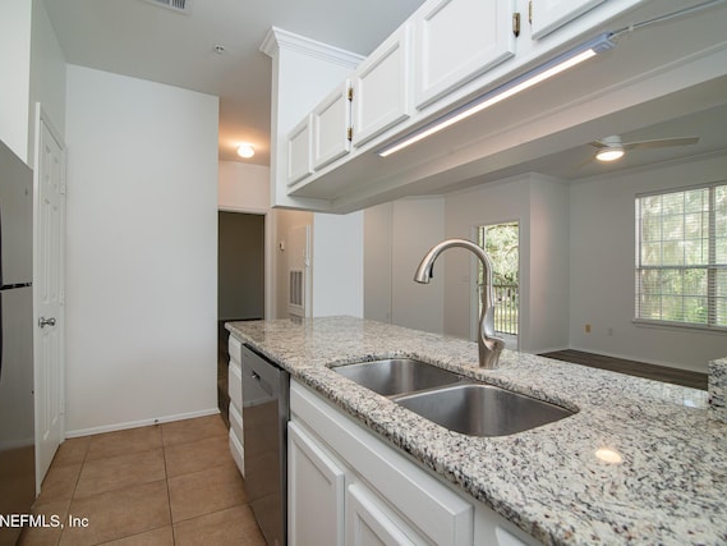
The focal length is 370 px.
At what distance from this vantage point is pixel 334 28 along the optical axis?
2.40 metres

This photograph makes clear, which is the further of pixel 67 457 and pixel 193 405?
pixel 193 405

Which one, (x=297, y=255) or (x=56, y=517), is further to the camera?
(x=297, y=255)

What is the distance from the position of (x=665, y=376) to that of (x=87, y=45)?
6419 millimetres

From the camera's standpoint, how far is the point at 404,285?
6.52 m

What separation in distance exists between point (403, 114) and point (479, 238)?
17.3 feet

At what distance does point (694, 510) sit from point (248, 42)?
3.07 meters

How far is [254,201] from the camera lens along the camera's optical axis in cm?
491

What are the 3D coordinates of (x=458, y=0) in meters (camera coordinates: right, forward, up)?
(0.28, 1.12, 0.82)

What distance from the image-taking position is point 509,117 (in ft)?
4.01

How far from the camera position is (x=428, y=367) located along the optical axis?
1.49 metres

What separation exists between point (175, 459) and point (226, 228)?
22.7 ft

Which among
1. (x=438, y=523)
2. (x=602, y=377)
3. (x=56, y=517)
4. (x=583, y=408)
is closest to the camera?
(x=438, y=523)

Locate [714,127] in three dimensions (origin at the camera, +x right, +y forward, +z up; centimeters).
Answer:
(343, 369, 142)

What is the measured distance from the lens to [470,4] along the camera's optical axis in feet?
3.52

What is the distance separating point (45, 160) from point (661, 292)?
6564 mm

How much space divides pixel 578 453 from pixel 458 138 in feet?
3.69

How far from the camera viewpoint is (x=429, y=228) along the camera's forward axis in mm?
6661

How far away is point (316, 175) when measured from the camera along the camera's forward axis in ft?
6.74

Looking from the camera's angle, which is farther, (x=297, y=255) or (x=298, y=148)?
(x=297, y=255)

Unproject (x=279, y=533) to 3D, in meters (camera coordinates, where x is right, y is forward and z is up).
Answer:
(-0.32, 1.42, -1.00)

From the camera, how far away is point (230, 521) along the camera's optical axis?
185cm

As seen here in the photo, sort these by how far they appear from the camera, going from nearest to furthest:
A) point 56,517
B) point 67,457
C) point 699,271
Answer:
point 56,517, point 67,457, point 699,271
